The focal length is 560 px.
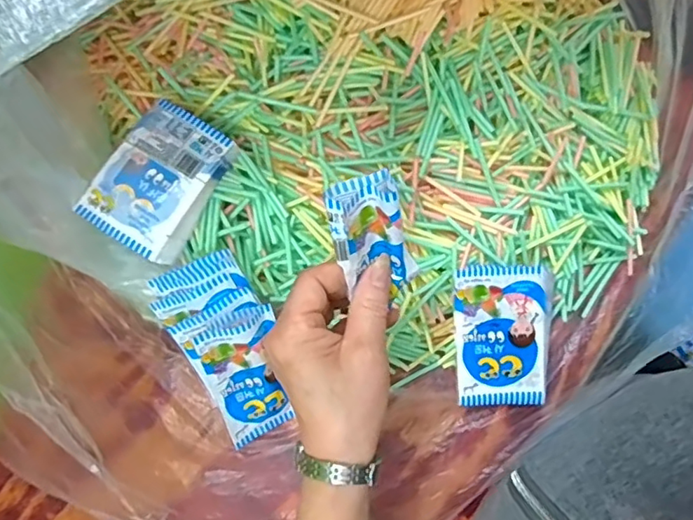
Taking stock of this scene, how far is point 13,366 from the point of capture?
33.1cm

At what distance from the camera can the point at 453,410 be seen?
0.450 meters

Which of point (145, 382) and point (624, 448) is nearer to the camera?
point (624, 448)

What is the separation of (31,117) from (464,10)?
11.78 inches

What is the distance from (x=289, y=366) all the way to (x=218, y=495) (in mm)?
180

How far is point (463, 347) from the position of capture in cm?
42.9

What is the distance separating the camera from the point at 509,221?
0.444 metres

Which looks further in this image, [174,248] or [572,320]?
[572,320]

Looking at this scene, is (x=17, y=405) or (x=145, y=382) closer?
(x=17, y=405)

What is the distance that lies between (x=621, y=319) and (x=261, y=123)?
33.0cm

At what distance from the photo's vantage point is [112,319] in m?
0.441

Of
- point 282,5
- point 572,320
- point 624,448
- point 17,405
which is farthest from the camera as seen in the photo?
point 572,320

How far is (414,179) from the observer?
0.429 meters

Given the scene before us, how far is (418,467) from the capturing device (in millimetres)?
441

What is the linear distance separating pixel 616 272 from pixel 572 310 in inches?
2.11

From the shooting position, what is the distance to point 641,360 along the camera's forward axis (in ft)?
1.247

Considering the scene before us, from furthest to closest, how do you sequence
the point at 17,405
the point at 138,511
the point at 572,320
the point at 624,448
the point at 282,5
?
the point at 572,320 → the point at 282,5 → the point at 138,511 → the point at 17,405 → the point at 624,448

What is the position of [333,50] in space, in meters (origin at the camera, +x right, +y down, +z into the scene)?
(-0.010, -0.159, 0.422)

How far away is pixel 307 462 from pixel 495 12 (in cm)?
35.1

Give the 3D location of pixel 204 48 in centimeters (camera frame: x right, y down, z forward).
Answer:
(-11.1, -16.5, 43.9)

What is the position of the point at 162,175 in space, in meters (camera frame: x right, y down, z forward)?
(-0.131, -0.060, 0.401)

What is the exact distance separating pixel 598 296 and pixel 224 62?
1.172 feet

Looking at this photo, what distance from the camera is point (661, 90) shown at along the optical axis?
1.425 ft
